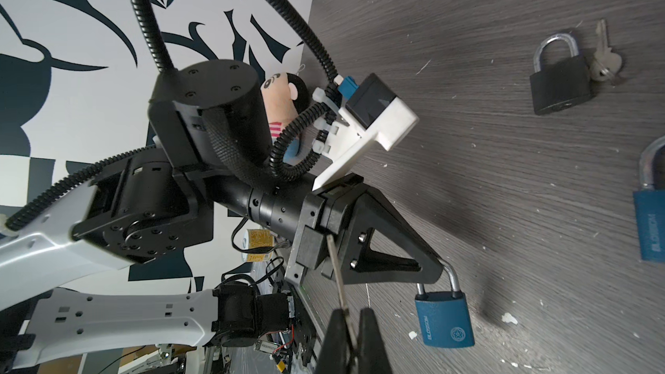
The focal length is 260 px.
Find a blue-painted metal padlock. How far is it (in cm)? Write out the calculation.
Position in the image: (440, 306)
Opposite edges: (417, 310), (466, 300)
Apparent span = √((466 - 417)² + (310 - 300)²) = 50 px
Physical span ≈ 3.6 cm
Depth = focal length · physical span / apparent span = 260 · 3.6 / 50 = 18.7 cm
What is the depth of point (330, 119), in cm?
20.1
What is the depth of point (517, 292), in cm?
19.4
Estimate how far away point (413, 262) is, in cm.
21.1
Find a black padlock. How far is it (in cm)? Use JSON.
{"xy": [561, 88], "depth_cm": 17.8}
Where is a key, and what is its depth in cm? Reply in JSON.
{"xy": [608, 61], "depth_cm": 16.6}
